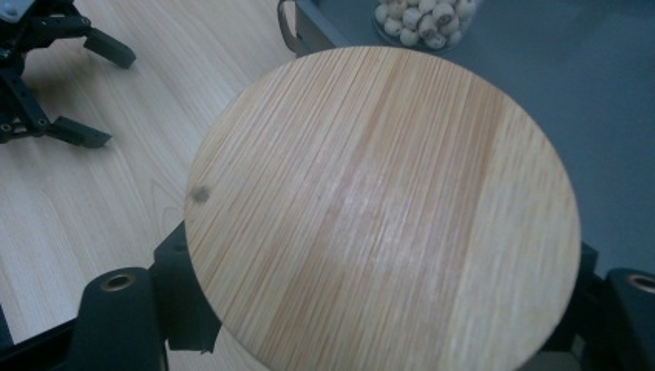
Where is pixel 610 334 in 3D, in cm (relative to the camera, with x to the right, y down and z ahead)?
(5.4, 2.9, 6.4)

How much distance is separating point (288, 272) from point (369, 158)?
2.9cm

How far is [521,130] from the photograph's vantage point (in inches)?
2.94

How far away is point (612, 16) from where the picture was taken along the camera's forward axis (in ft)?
0.83

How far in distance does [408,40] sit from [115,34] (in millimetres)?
336

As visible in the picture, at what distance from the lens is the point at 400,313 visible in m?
0.06

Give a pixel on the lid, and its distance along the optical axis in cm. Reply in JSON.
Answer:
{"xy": [382, 209], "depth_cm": 6.8}

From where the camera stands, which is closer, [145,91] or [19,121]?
[19,121]

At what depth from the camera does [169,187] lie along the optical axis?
0.951ft

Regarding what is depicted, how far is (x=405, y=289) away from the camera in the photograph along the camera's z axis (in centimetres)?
6.2

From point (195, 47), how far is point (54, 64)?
0.14 m

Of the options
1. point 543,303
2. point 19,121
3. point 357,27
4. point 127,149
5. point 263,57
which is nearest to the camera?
point 543,303

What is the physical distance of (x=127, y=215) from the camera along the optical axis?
0.910 feet

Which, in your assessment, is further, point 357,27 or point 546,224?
point 357,27

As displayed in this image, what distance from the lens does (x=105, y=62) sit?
1.144ft

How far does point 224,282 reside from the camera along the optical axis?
0.206ft

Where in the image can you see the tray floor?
[556, 93]

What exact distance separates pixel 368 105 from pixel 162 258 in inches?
2.29

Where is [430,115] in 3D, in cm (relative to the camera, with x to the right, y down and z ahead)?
(2.4, -1.6, 7.7)
